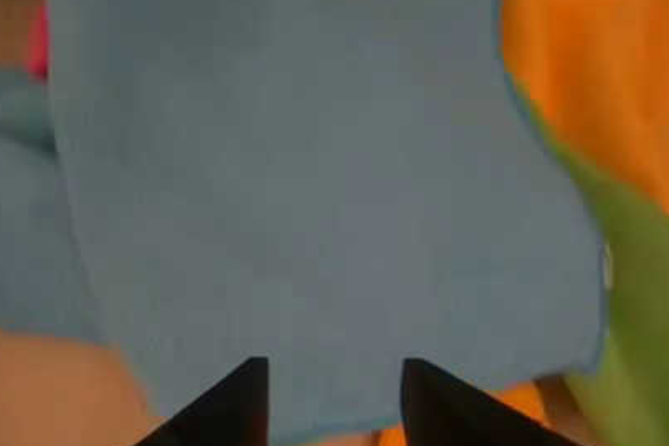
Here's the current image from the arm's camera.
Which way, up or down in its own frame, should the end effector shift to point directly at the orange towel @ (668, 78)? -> Up.
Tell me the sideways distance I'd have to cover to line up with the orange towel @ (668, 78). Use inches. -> 7.4in to the right.
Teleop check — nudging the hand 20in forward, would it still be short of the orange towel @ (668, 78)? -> Nope.
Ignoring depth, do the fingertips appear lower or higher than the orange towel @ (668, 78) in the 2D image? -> Lower.
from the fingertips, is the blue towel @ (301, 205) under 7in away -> Yep.
